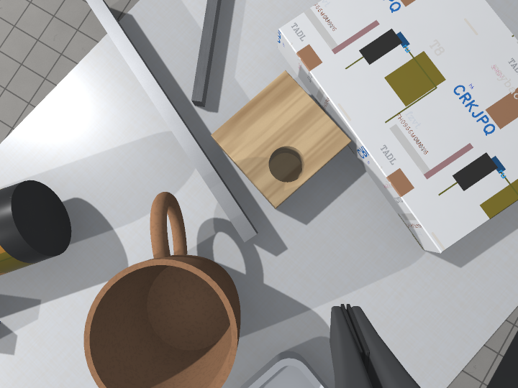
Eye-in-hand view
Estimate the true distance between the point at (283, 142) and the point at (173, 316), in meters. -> 0.157
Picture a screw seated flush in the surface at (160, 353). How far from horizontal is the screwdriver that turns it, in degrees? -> 8
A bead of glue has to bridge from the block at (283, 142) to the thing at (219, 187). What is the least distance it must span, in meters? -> 0.012
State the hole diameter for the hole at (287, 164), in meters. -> 0.026
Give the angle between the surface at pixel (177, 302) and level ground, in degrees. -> 0
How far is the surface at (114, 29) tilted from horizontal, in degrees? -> 0
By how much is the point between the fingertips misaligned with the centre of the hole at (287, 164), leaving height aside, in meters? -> 0.068
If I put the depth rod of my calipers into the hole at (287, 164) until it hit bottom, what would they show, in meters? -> 0.024
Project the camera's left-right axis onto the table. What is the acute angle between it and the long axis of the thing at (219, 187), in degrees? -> 56
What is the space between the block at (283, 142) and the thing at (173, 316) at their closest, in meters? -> 0.048
